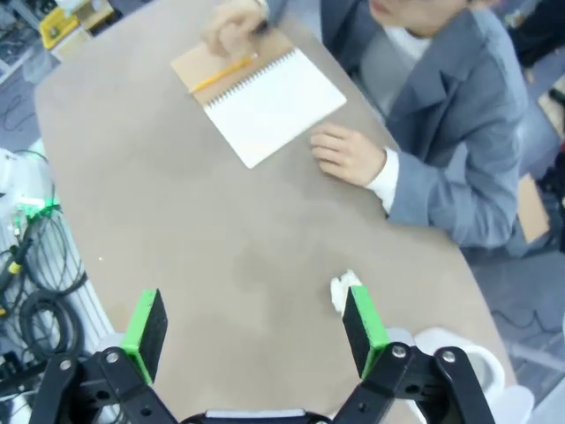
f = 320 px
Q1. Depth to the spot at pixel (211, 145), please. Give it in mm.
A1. Approximately 527 millimeters.

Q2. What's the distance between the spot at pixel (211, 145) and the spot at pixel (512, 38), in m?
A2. Somewhere around 1.748 meters.

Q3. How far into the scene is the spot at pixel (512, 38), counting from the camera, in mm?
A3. 1209 millimeters or so.

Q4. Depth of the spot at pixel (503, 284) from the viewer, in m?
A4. Looks like 1.326 meters.

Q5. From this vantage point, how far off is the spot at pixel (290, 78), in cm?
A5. Its depth is about 53.5 centimeters.

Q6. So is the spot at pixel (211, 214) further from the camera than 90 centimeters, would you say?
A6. Nope.

